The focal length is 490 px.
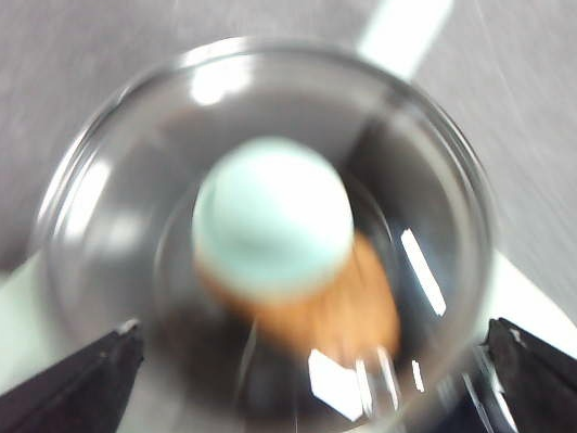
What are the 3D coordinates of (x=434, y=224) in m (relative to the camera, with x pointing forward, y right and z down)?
(0.190, 0.057, 0.003)

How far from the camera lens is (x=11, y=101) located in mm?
352

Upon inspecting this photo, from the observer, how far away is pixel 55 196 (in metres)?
0.177

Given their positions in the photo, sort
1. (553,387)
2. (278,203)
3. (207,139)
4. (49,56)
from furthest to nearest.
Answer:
(49,56)
(207,139)
(278,203)
(553,387)

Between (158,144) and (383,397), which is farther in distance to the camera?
(158,144)

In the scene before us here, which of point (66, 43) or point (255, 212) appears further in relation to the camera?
point (66, 43)

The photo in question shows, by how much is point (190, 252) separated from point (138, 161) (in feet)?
0.139

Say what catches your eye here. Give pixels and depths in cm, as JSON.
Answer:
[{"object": "orange-brown potato", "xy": [346, 308], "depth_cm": 17.5}, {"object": "lid", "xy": [125, 206], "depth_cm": 19.6}]

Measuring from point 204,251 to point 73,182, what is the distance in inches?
2.48

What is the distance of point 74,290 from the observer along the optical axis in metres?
0.175

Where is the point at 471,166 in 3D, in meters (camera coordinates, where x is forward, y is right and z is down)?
(0.179, 0.067, -0.018)

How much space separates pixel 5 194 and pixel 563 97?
389mm

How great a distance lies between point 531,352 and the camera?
0.098m

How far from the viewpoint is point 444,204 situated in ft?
0.609

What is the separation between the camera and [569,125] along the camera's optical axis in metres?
0.341

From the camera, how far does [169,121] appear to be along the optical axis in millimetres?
195

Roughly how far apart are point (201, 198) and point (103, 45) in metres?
0.263

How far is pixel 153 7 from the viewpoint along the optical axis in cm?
37.3
